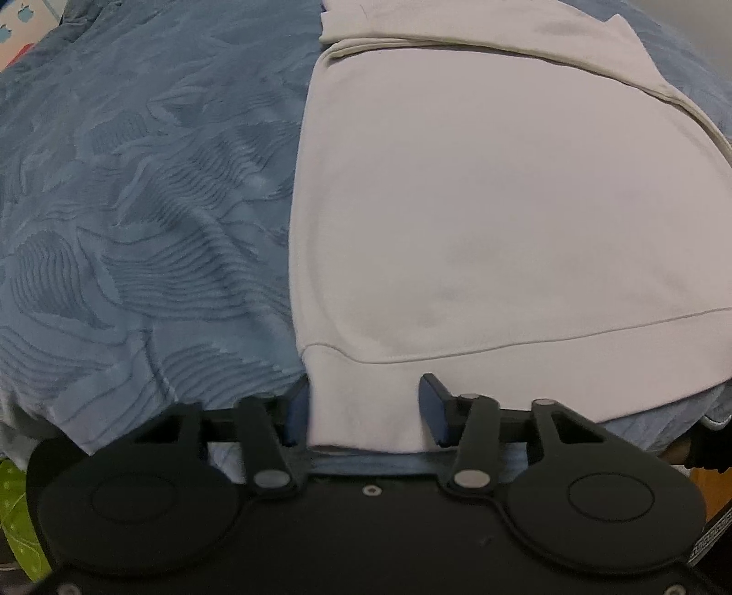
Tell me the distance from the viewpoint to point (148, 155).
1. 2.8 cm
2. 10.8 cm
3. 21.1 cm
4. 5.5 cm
3. 21.1 cm

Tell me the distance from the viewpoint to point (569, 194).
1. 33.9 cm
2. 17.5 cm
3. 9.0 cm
2. 17.5 cm

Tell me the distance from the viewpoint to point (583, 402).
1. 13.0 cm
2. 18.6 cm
1. 13.0 cm

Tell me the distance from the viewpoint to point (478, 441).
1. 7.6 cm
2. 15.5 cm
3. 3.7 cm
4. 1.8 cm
1. 7.6 cm

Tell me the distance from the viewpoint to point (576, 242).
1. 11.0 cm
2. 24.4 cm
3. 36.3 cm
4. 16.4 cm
4. 16.4 cm

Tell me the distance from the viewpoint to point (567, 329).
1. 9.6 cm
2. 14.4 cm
2. 14.4 cm

